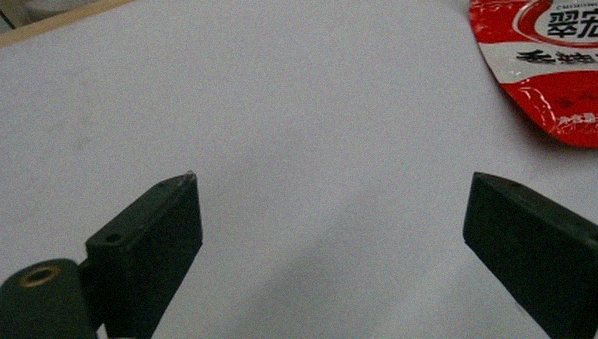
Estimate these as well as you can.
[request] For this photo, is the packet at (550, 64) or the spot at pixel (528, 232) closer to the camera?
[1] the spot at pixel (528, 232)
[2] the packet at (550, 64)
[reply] 1
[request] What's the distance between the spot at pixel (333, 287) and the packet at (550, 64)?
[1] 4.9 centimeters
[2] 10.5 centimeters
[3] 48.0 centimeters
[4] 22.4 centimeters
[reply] 4
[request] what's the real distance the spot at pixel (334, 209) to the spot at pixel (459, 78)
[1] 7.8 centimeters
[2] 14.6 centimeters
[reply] 2
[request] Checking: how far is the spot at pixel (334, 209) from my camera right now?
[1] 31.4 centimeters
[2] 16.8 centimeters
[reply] 2
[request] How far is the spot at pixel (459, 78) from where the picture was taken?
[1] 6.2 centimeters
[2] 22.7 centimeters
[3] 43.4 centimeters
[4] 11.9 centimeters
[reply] 2
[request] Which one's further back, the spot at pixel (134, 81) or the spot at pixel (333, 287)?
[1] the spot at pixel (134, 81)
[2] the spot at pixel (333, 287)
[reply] 1
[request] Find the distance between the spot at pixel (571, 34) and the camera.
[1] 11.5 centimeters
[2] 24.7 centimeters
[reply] 2
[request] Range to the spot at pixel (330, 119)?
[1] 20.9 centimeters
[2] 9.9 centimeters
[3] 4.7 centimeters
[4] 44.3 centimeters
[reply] 1
